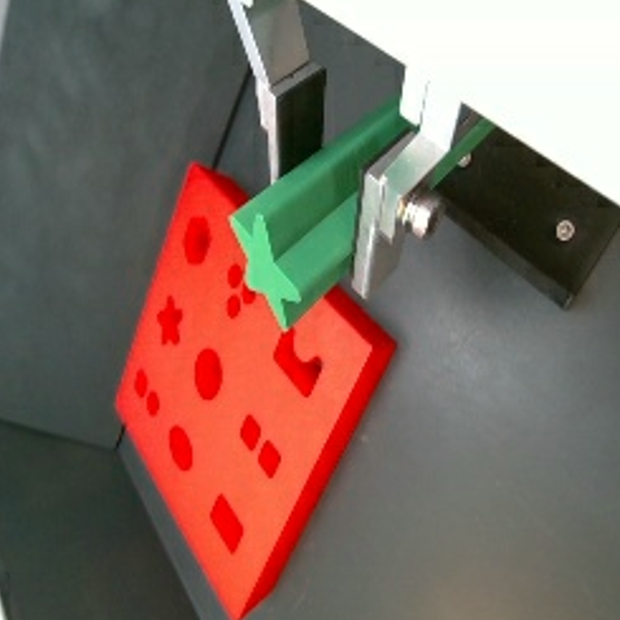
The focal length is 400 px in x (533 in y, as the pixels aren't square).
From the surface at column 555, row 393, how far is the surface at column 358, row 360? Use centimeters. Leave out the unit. 13.0
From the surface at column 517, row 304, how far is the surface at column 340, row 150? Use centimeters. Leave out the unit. 19.0
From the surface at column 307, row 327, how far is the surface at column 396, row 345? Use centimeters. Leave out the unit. 7.3
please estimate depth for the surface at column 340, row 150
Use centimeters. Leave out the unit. 14.1
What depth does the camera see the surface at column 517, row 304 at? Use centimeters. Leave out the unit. 27.2
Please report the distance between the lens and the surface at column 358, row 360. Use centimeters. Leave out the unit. 28.2
